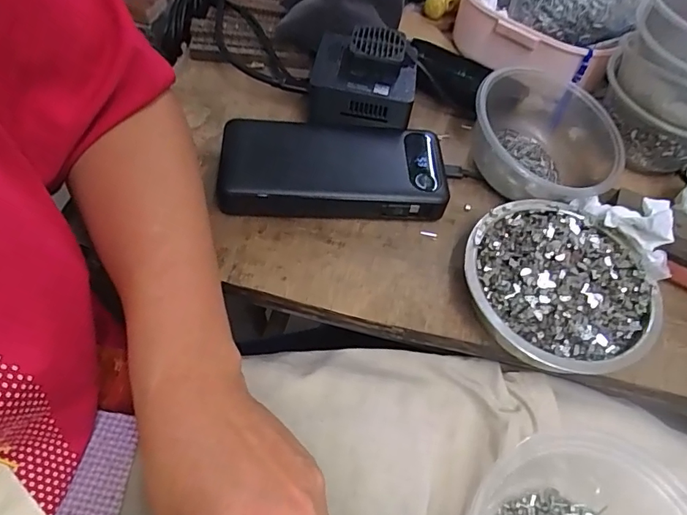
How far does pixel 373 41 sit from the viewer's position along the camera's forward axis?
38.0 centimetres

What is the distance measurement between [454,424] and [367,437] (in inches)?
2.20

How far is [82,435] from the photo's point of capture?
26.2cm

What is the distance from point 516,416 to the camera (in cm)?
29.0

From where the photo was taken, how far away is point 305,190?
1.078 ft

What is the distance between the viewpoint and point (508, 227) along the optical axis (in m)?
0.331

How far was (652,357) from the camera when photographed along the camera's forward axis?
0.307 m

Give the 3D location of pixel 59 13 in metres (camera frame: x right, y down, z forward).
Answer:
(-0.131, -0.112, 0.235)

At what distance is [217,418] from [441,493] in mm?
146

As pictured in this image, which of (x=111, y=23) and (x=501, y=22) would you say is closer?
(x=111, y=23)

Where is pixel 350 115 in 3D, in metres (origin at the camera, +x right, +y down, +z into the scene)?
(0.006, -0.107, 0.372)

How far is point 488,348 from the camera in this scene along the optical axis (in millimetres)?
303

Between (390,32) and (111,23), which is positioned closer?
(111,23)

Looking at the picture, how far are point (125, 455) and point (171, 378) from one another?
3.60 inches

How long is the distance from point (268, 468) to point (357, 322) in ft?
0.388

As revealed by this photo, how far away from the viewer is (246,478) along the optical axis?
200mm

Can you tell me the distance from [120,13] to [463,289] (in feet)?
0.826

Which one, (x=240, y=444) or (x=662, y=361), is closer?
(x=240, y=444)

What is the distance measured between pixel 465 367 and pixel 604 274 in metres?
0.107

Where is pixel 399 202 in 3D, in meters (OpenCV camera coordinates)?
(0.039, -0.038, 0.336)

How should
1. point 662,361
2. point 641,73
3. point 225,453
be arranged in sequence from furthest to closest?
point 641,73, point 662,361, point 225,453

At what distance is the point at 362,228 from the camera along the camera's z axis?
1.123 ft

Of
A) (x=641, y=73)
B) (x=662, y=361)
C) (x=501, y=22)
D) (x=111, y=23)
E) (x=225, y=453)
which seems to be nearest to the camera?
(x=225, y=453)
